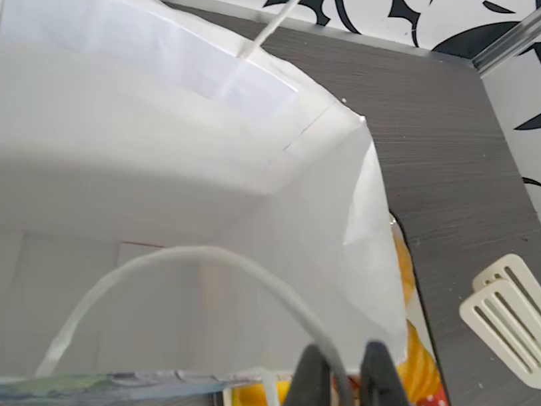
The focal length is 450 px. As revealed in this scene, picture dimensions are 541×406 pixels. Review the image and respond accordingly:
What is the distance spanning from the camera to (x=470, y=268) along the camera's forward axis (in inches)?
24.90

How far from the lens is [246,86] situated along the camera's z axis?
250 mm

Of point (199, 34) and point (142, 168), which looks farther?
point (142, 168)

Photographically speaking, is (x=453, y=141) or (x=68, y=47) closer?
(x=68, y=47)

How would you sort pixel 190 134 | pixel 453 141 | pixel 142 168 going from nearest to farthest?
pixel 190 134 → pixel 142 168 → pixel 453 141

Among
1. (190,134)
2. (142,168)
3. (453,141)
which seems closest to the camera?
(190,134)

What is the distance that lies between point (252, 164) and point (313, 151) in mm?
46

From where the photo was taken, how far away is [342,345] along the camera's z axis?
0.940ft

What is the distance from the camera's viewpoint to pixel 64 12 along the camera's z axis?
0.659 ft

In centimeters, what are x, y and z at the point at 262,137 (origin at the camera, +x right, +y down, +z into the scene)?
(-0.4, -4.1, 29.4)

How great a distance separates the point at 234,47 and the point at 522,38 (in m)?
0.79

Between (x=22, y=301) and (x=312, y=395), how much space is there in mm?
353

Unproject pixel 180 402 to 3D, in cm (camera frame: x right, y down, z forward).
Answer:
(-6.8, 14.6, 41.4)

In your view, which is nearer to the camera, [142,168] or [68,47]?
[68,47]

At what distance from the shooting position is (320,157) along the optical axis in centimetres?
31.2

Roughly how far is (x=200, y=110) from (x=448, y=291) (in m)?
0.46

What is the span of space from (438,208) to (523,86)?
0.39 meters

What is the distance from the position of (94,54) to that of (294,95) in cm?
10.4

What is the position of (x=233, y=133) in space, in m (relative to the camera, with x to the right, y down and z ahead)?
(-0.022, -0.043, 0.290)

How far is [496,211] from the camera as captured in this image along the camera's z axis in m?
0.71

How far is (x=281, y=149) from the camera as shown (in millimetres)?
304

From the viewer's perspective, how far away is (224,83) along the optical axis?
0.814 ft

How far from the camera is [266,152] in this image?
12.15 inches
